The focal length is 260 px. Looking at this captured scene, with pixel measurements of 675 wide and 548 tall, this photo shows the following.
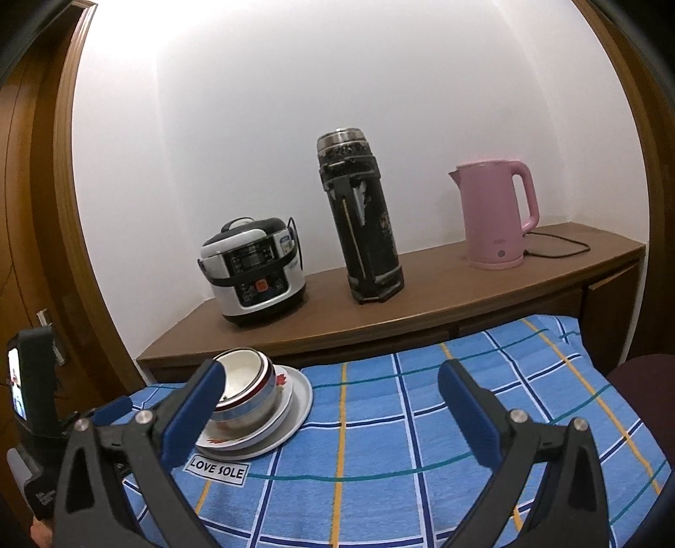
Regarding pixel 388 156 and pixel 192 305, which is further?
pixel 192 305

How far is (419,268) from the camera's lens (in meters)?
0.61

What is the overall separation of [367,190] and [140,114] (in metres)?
0.85

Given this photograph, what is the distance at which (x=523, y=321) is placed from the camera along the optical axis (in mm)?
354

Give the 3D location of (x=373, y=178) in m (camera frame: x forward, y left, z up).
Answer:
(0.442, -0.082, 0.203)

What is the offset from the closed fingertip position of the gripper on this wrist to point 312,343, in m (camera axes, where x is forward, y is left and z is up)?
(0.304, 0.030, -0.057)

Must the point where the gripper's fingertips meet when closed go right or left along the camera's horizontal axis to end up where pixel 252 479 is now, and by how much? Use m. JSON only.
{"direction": "left", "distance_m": 0.090}

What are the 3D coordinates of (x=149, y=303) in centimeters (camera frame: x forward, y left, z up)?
(60.6, 50.9, -4.2)

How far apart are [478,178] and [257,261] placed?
48.3cm

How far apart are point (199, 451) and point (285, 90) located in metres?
0.93

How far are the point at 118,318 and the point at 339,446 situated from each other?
589mm

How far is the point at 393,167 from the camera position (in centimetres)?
69.3

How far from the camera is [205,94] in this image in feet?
2.11

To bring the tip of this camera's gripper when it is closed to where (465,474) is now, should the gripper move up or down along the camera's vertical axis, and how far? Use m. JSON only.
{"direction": "down", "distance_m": 0.142}

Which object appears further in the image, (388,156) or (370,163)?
(388,156)

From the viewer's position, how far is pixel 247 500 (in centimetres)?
19.9

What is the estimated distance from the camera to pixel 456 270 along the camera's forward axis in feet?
1.74

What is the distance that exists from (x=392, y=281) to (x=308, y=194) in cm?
41.1

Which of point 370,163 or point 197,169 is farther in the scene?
point 197,169

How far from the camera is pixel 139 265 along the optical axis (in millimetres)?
586

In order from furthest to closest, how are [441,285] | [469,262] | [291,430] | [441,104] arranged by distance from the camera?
[441,104], [469,262], [441,285], [291,430]

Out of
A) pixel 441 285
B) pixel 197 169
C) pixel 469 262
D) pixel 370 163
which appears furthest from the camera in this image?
pixel 197 169

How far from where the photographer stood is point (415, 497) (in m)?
0.17

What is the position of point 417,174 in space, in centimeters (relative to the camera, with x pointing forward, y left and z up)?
(69.1, -26.5, 34.3)

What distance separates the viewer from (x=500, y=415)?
0.210 feet

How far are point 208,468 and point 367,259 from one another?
1.378ft

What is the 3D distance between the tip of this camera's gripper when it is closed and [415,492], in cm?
18.1
